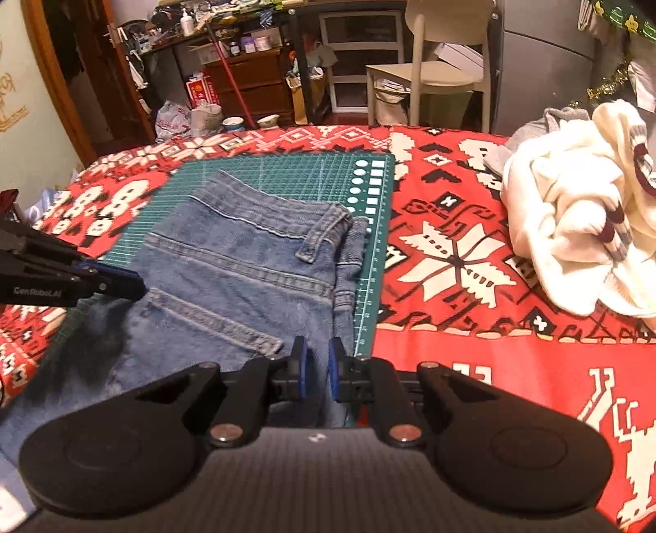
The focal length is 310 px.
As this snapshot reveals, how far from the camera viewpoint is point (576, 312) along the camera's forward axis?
163mm

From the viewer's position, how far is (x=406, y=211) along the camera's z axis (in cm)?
26.9

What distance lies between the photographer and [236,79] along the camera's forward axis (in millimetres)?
1461

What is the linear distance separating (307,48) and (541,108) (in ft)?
4.080

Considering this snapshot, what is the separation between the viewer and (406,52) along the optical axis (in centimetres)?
132.8

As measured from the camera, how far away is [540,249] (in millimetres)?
172

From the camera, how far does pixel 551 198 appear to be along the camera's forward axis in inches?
6.85

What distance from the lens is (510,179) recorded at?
19.5 cm

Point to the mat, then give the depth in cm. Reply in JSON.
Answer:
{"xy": [369, 263], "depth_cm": 23.1}

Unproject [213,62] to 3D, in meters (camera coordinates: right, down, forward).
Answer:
(-0.602, -1.219, 1.420)

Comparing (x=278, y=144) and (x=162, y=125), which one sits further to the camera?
(x=162, y=125)

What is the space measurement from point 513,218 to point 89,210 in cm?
55.3

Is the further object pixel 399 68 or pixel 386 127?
pixel 399 68

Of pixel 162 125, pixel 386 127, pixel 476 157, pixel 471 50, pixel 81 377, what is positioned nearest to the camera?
pixel 81 377

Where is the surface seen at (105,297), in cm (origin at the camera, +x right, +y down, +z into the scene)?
(-18.6, 2.4, 22.1)

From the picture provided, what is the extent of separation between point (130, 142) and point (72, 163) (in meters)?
0.935

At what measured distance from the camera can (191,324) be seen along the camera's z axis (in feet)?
0.622

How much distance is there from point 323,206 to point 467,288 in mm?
128
